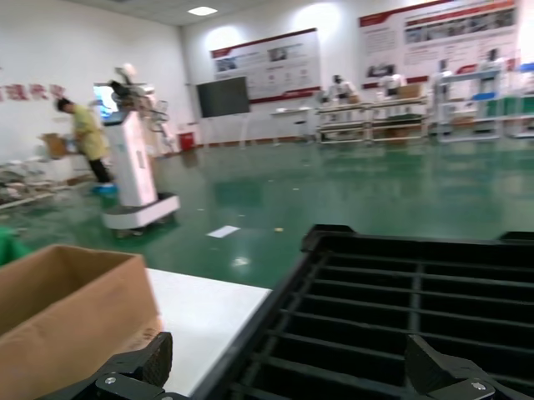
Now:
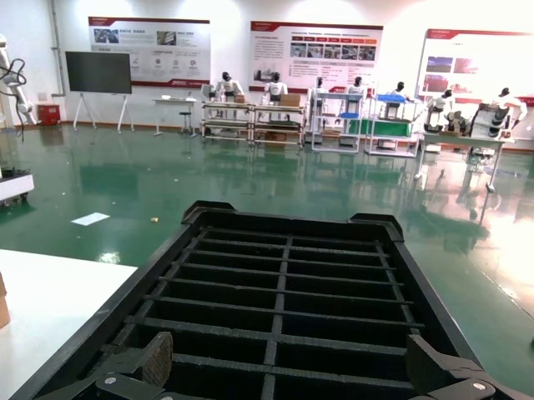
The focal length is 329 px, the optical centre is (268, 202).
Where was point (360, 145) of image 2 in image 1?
[503, 128]
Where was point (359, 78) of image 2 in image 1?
[494, 51]
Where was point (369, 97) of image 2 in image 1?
[509, 70]
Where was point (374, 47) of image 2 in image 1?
[512, 10]
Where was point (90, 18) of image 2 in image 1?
[212, 52]
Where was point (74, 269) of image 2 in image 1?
[210, 289]
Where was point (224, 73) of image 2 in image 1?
[335, 76]
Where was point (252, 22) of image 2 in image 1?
[360, 19]
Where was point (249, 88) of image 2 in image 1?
[362, 87]
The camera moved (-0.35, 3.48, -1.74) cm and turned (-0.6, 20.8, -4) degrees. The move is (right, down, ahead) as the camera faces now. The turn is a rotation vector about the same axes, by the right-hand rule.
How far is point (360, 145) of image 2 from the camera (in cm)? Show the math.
Match in image 1: (503, 128)
Lens distortion: small
Without the rotation = (503, 128) rotated by (0.6, -20.8, 4) degrees = (359, 147)
Disparity in y = 147 - 145 = 2 px, too small to triangulate
Depth by eye ~ 596.5 cm
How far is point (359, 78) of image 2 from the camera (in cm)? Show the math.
Match in image 1: (494, 51)
Lens distortion: small
Without the rotation = (494, 51) rotated by (0.6, -20.8, 4) degrees = (357, 81)
Disparity in y = 81 - 78 = 3 px, too small to triangulate
Depth by eye ~ 590.6 cm
